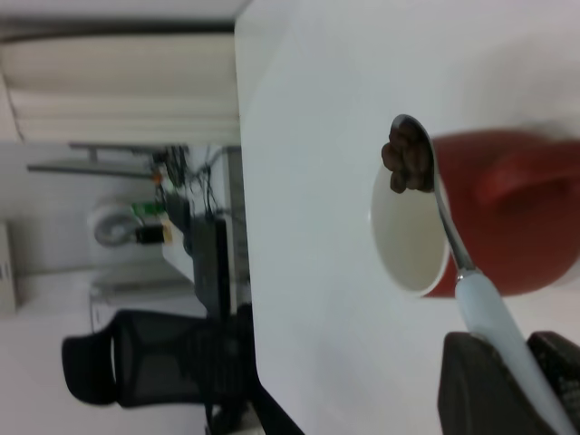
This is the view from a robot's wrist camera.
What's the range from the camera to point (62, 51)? 0.771 meters
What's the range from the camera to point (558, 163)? 0.232 meters
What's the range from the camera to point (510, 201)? 0.251 meters
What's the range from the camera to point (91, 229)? 2.567 meters
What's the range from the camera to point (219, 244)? 1.271 meters
